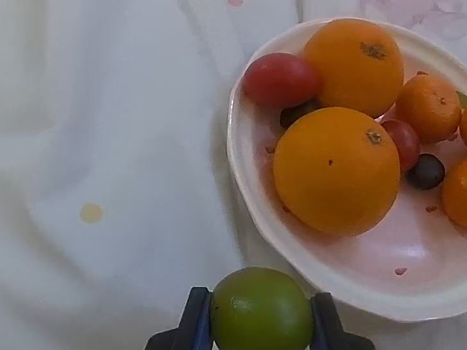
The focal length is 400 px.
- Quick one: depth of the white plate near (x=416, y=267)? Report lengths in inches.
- Depth: 8.3 in.
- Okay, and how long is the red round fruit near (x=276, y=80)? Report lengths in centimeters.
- Roughly 4.3 cm at its longest.
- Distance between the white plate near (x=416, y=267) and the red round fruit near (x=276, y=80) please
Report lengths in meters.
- It comes to 0.128 m.
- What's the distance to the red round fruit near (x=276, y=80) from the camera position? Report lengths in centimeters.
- 19.8 cm from the camera.
